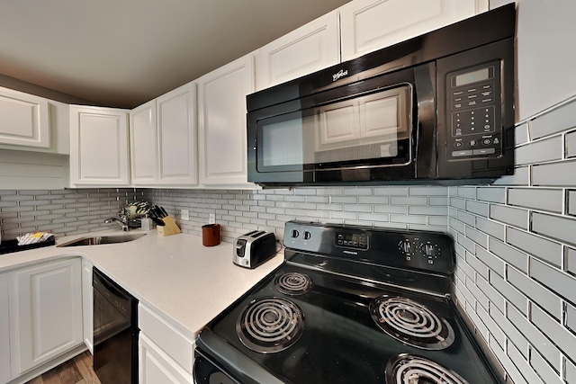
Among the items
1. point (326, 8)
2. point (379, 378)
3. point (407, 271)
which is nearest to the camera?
point (379, 378)

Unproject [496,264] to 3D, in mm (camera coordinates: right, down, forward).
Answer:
(561, 196, 524)

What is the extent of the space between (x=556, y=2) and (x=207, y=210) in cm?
198

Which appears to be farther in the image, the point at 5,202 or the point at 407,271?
the point at 5,202

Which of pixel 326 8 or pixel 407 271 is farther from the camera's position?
pixel 326 8

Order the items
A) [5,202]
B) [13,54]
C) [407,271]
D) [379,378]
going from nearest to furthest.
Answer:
[379,378] → [407,271] → [13,54] → [5,202]

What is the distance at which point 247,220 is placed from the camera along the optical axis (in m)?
1.53

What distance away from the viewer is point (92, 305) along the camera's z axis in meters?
1.49

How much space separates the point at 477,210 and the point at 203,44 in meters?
1.75

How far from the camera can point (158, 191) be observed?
2.29m

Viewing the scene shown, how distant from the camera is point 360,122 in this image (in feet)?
2.28

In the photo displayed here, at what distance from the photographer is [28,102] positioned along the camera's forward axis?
1532 mm

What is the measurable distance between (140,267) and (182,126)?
99cm

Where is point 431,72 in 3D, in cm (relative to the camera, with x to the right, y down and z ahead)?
(42, -35, 57)

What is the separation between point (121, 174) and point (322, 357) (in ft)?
7.45

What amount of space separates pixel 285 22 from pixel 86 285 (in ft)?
7.86

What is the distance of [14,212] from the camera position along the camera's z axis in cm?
169

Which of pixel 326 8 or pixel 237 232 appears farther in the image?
pixel 237 232

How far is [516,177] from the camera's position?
0.47 metres

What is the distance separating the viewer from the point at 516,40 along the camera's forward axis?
0.48 meters

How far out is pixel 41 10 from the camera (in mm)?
1061

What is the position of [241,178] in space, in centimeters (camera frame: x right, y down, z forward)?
(-28, -8, 117)

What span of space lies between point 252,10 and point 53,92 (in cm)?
225
